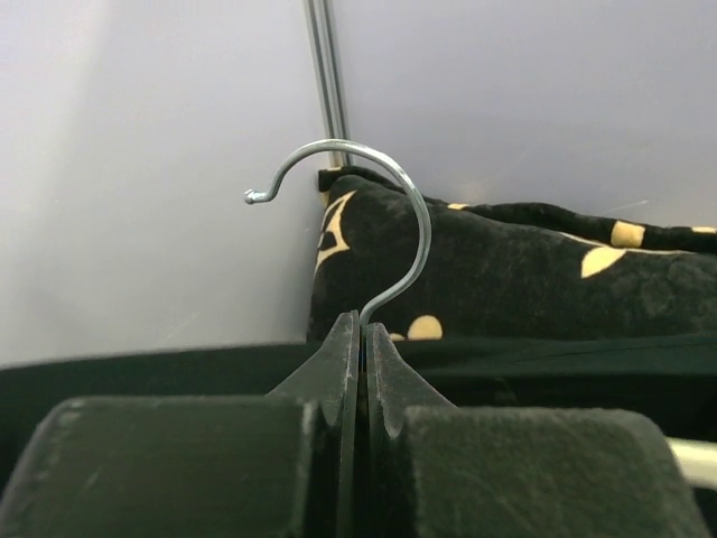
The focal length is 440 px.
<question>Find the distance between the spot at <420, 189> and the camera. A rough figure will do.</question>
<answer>0.74 meters</answer>
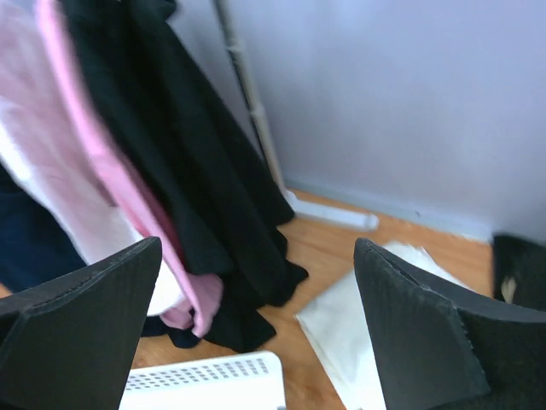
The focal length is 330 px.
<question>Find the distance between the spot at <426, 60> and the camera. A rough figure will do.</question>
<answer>0.44 meters</answer>
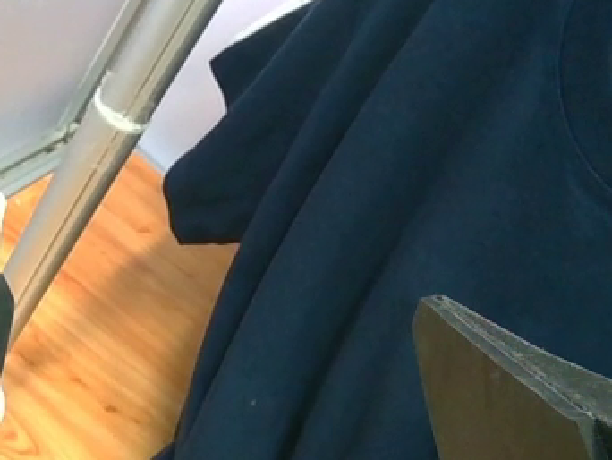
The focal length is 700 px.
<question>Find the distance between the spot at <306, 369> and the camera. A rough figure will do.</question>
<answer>0.38 meters</answer>
